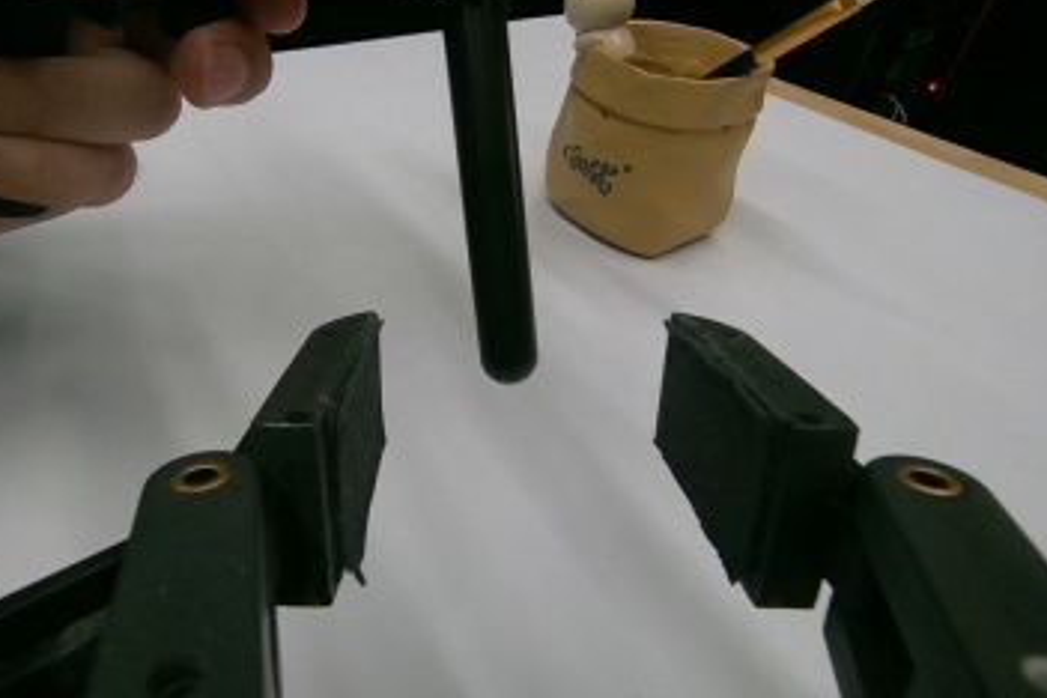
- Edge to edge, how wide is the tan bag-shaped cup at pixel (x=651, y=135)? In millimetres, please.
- around 75 mm
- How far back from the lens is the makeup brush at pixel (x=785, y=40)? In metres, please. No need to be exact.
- around 0.22 m
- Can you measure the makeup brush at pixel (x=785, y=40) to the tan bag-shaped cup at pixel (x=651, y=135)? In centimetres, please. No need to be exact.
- around 5 cm
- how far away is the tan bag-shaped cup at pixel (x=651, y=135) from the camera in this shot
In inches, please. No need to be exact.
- around 10 in
